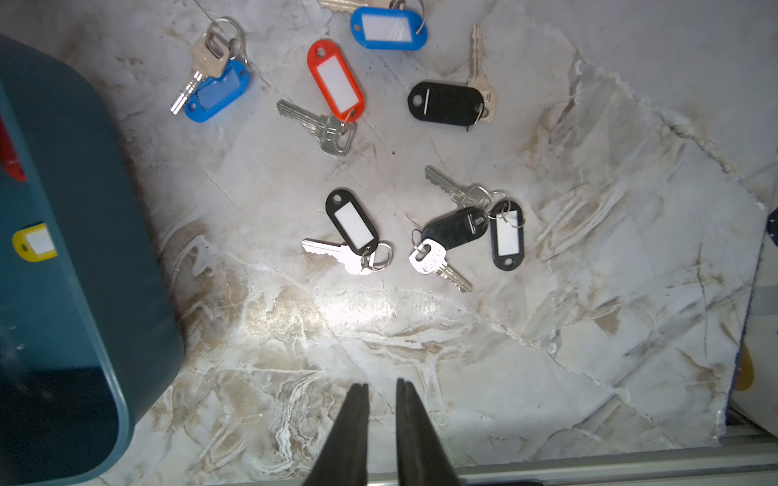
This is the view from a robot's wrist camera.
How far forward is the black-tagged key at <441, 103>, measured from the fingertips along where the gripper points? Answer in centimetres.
13.1 cm
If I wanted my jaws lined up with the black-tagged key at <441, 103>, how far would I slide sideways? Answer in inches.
1.4 in right
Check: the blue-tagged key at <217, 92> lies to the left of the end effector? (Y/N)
Y
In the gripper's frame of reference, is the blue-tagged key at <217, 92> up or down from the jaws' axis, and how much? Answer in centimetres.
9.0 cm up
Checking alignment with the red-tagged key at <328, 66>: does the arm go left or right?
left
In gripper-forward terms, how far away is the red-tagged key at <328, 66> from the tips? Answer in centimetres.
13.6 cm
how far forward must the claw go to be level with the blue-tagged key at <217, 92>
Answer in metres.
0.130 m
